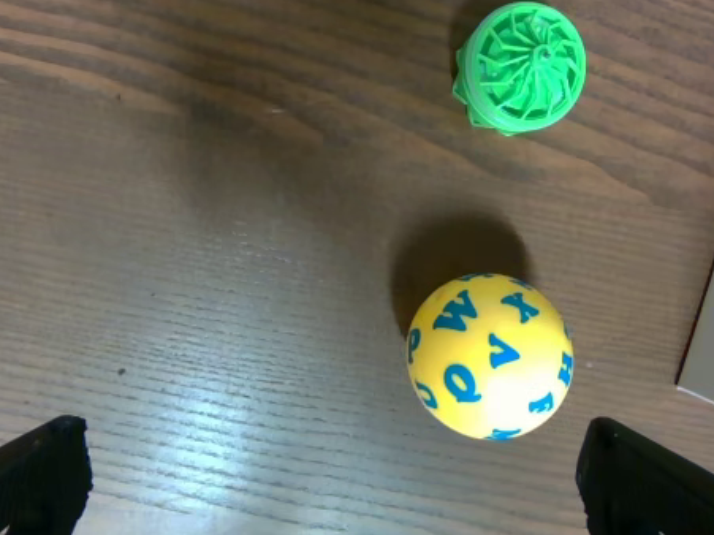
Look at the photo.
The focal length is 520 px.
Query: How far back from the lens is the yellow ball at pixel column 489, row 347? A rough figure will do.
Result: ~18 cm
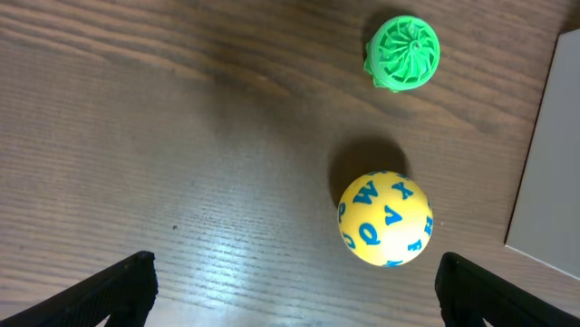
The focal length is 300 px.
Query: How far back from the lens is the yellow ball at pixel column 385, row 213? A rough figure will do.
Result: ~18 cm
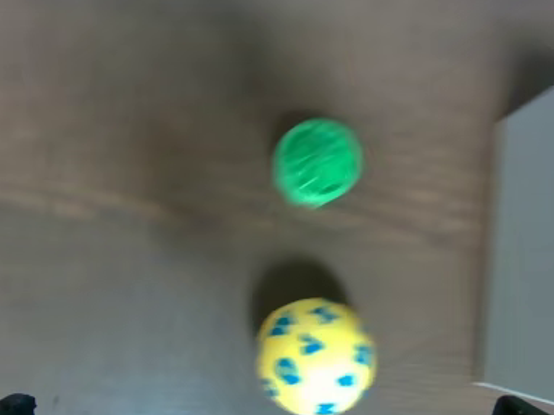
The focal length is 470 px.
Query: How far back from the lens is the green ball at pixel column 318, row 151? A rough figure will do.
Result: ~29 cm
